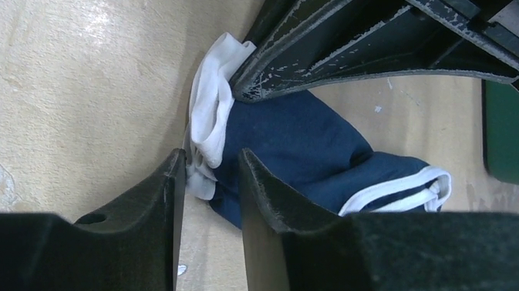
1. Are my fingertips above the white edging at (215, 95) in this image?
No.
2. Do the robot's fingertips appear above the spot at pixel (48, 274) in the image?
Yes.
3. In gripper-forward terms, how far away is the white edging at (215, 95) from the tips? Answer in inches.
Approximately 0.9 inches.
